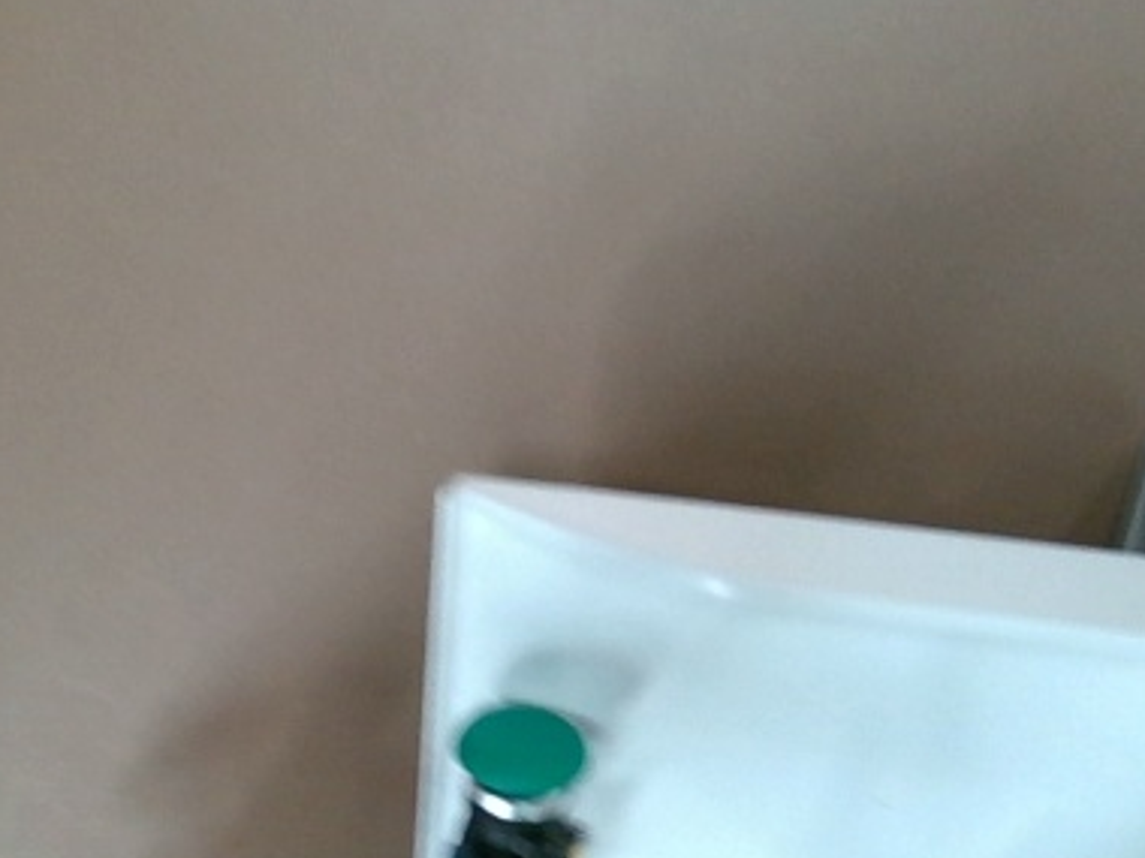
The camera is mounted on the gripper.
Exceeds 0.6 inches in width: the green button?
Yes.
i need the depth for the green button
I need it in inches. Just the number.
12.9
